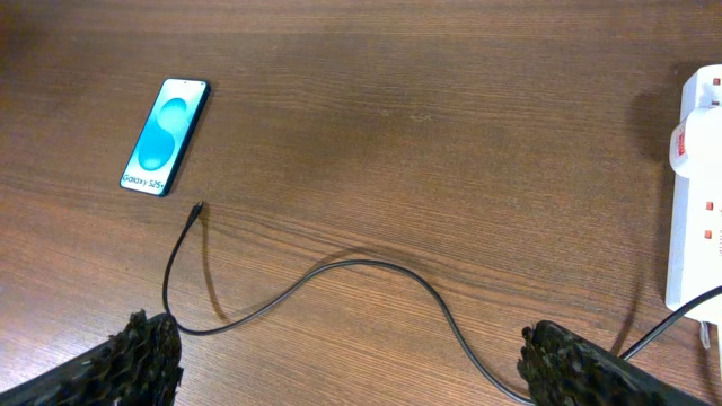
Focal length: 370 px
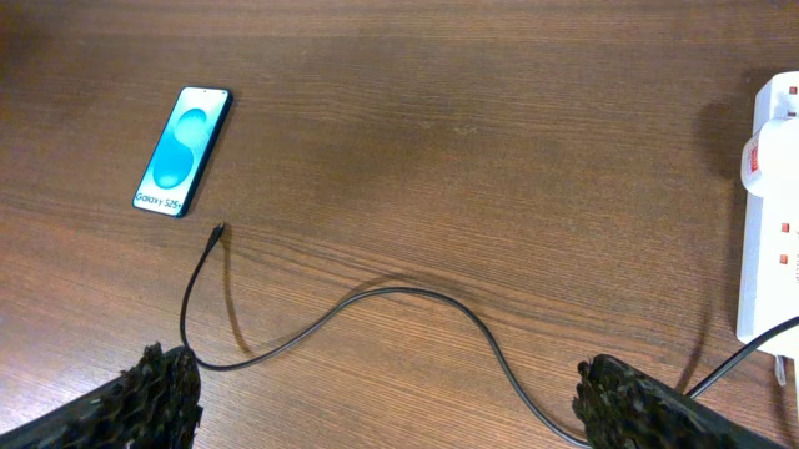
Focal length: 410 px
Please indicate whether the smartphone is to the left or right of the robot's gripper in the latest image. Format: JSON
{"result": "left"}

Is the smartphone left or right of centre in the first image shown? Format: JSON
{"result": "left"}

